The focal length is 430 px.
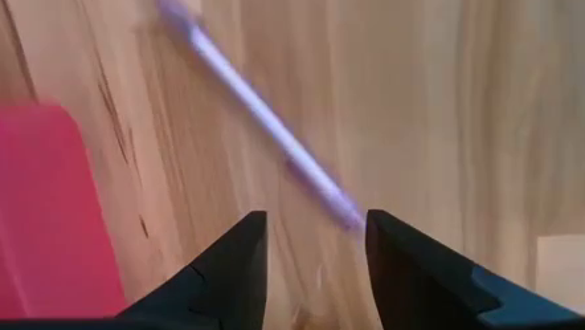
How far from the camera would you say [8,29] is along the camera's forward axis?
188mm

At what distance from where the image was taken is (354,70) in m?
0.18

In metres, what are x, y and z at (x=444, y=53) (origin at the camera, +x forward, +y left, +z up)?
(0.172, -0.061, 0.044)

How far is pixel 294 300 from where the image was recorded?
0.22m

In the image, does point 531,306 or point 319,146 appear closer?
point 531,306

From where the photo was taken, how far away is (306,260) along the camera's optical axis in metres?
0.21

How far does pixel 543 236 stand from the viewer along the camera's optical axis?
191 millimetres

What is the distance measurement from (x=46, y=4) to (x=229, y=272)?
172 mm

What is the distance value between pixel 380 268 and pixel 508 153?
11.7 centimetres

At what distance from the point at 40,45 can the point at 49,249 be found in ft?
0.30

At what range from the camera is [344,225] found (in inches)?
7.90

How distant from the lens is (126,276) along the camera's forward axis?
0.22 m

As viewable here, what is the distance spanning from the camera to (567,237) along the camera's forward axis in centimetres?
19.0

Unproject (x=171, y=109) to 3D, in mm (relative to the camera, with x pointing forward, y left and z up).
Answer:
(192, 55, 25)

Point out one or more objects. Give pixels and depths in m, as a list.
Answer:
- lilac pencil (260,114): 0.188 m

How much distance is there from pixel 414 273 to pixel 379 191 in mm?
118

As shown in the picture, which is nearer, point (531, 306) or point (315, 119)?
point (531, 306)
